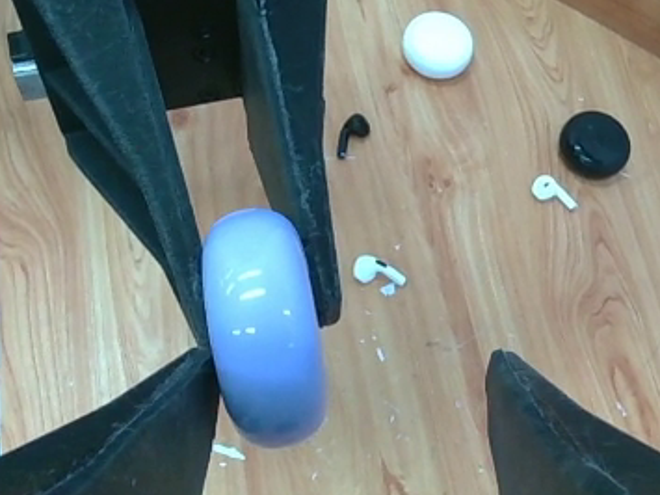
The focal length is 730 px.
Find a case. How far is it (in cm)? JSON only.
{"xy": [263, 326], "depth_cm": 13.1}
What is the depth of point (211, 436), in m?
0.14
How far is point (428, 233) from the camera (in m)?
0.46
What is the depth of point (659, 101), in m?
0.53
